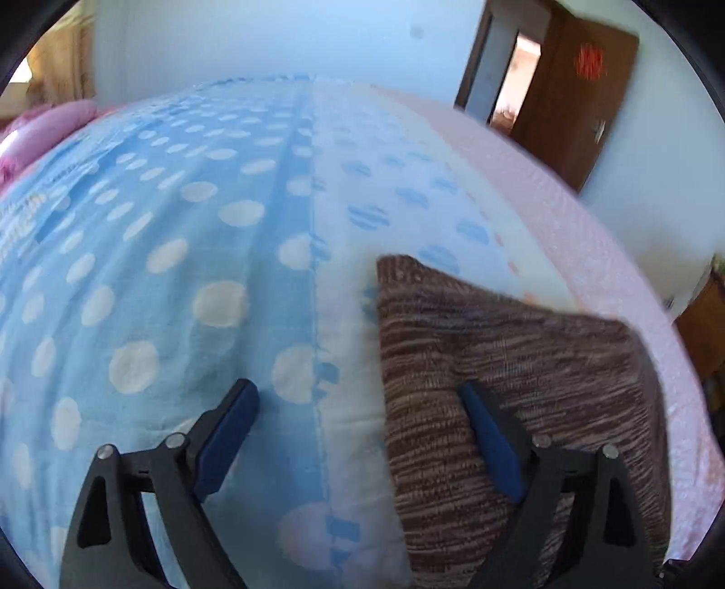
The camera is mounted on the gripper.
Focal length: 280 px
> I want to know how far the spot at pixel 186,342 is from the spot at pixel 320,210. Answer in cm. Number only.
13
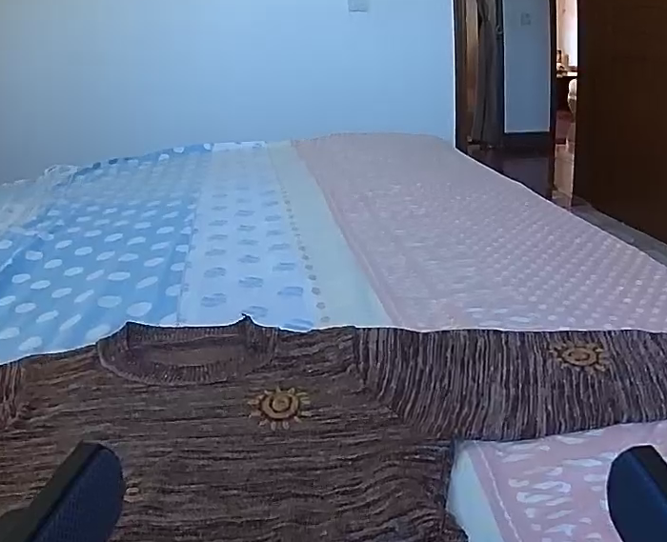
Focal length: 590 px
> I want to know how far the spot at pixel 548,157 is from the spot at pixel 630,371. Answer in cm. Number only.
406
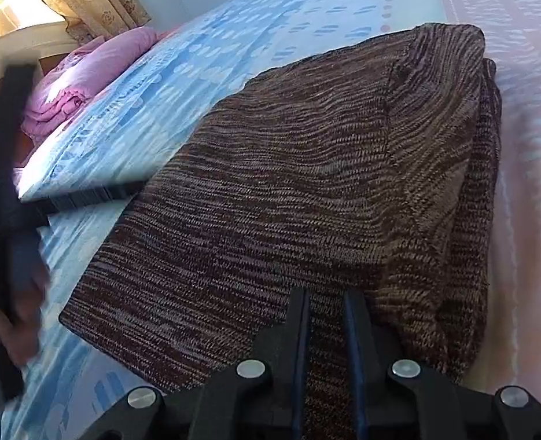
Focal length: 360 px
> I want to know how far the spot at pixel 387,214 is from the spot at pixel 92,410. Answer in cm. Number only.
18
